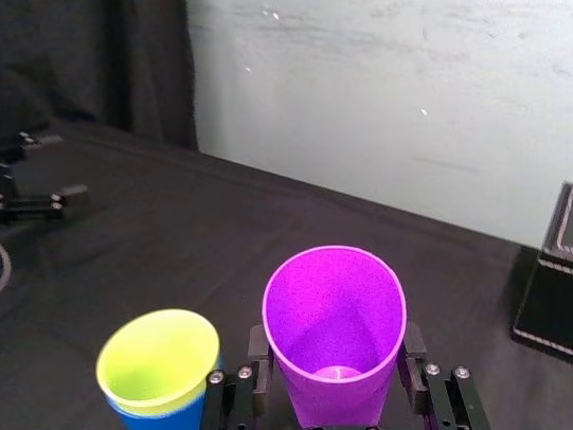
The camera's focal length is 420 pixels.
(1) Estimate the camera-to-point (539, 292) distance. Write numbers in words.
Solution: Thirty-one centimetres.
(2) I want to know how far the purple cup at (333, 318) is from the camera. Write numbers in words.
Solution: Twenty centimetres.
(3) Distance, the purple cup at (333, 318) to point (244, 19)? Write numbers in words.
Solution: Eighty-one centimetres.
